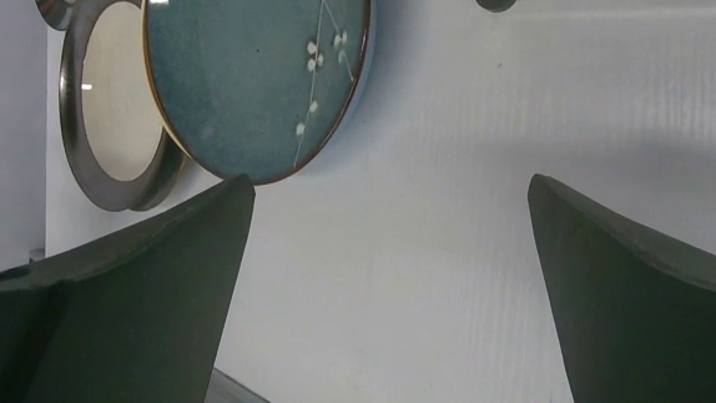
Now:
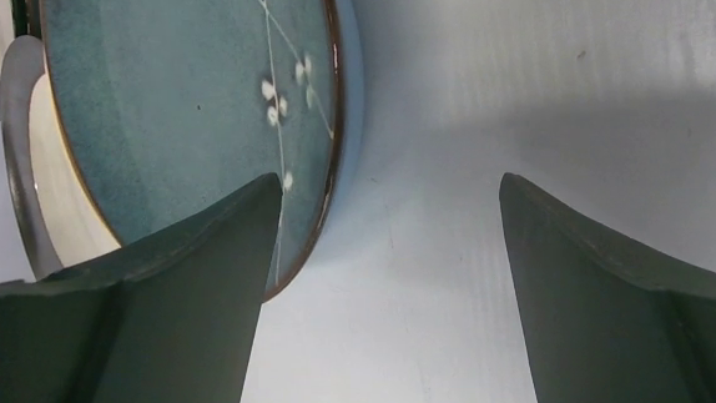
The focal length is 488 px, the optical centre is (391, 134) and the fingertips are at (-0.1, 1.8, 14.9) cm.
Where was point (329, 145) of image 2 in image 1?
[349, 86]
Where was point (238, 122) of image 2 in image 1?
[285, 65]
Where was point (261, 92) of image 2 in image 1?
[306, 49]
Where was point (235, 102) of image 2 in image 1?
[286, 51]
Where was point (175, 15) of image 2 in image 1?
out of view
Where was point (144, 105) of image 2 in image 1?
[213, 41]
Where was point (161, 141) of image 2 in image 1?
[222, 69]
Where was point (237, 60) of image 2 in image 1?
[294, 25]
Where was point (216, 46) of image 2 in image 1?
[281, 13]
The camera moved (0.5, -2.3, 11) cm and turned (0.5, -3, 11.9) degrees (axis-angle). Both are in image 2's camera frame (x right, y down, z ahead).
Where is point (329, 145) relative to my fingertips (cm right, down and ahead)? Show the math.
Same point in image 1: (349, 86)
Lens distortion: small
Corrected for the turn = (349, 86) rotated by (-0.5, 3, -11.9) degrees = (366, 97)
Shift in y = 97 − 145 = -48 px
Pixels from centre = 97 − 134 = -37 px
Depth = (focal length × move down − pixels from centre × move ahead) / shift = (488 × (-2.3) − (-37) × 11) / (-48) = (-1122.4 − (-407)) / (-48) = -715.4 / (-48) = 14.9 cm
Right of the camera = (x − centre x) × depth / focal length = (329 − 391) × 14.9 / 488 = -1.9 cm
Down from the camera = (y − centre y) × depth / focal length = (145 − 134) × 14.9 / 488 = 0.3 cm
From the fingertips = (right, down, depth) − fingertips = (-1.9, 0.3, 14.9) − (-0.1, 1.8, 14.9) = (-1.8, -1.5, 0.0) cm
Is that point where the fingertips would close? maybe
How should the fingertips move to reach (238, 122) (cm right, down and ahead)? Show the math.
Same point in image 1: (285, 65)
Lens distortion: small
Corrected for the turn = (285, 65) rotated by (-0.5, 3, -11.9) degrees = (300, 90)
Shift in x = 300 − 238 = 62 px
Pixels from centre = 300 − 391 = -91 px
Depth = (focal length × move right − pixels from centre × move ahead) / shift = (488 × 0.5 − (-91) × 11) / 62 = (244 − (-1001)) / 62 = 1245 / 62 = 20.1 cm
Right of the camera = (x − centre x) × depth / focal length = (238 − 391) × 20.1 / 488 = -6.3 cm
Down from the camera = (y − centre y) × depth / focal length = (122 − 134) × 20.1 / 488 = -0.5 cm
From the fingertips = (right, down, depth) − fingertips = (-6.3, -0.5, 20.1) − (-0.1, 1.8, 14.9) = (-6.2, -2.3, 5.2) cm
Is that point where the fingertips would close? no
